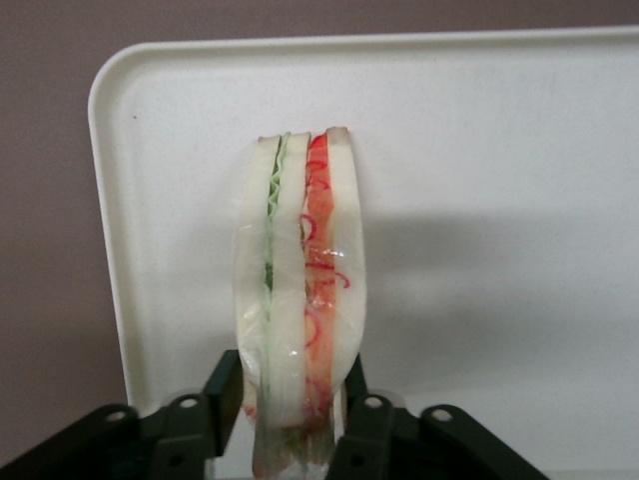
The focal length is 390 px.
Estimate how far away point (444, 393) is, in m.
0.228
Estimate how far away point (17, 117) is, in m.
0.202
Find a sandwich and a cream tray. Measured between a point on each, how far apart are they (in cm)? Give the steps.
Sandwich: at (300, 290), depth ≈ 13.6 cm
Cream tray: at (499, 150), depth ≈ 20.0 cm
Gap in the image plane ≈ 11.9 cm
Depth gap = 20.0 - 13.6 = 6.4 cm
Total distance = sqrt(gap in the image plane^2 + depth gap^2) = sqrt(11.9^2 + 6.4^2) = 13.5 cm
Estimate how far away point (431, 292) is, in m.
0.216
